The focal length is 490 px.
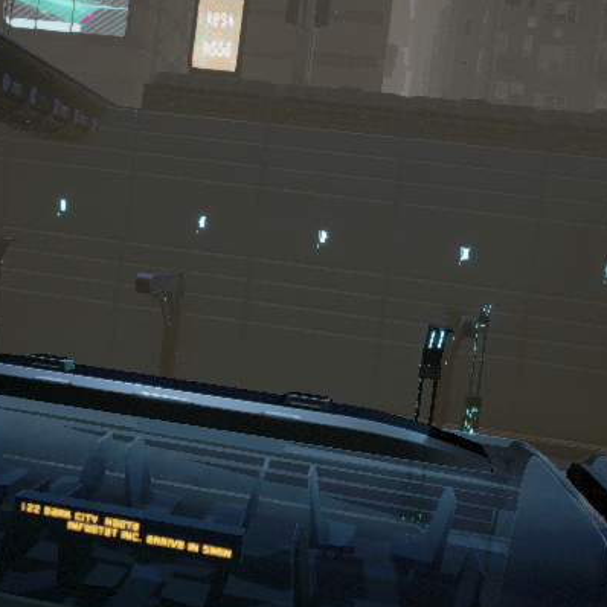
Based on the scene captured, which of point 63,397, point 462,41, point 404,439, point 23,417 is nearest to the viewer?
point 404,439

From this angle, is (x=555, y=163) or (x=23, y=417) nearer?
(x=23, y=417)

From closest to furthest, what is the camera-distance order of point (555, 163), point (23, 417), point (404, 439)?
point (404, 439) < point (23, 417) < point (555, 163)

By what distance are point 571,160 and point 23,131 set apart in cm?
2435

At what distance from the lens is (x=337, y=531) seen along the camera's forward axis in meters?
5.86

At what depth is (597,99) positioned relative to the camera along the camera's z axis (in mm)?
28108

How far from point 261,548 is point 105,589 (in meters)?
1.84

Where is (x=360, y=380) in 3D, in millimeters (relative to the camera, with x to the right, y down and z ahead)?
(2556, 3262, 21803)

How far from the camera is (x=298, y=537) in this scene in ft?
14.7

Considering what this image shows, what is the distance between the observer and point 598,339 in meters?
20.2

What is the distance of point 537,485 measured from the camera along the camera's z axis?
5.50 m

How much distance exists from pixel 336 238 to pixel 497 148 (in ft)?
25.8

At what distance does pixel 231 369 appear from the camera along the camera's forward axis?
73.7 ft

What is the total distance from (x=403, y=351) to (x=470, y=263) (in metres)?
4.78

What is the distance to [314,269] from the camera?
2132cm

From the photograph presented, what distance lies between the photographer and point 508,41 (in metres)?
28.3

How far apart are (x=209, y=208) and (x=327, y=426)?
1842cm

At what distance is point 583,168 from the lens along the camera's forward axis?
64.0ft

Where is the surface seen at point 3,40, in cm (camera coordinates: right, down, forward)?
(-957, -847, 1517)

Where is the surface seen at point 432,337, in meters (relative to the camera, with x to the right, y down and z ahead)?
(2.32, 0.57, 8.76)

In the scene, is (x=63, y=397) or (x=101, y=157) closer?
(x=63, y=397)

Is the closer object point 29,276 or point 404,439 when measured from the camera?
point 404,439

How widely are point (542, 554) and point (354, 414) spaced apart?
2.46m
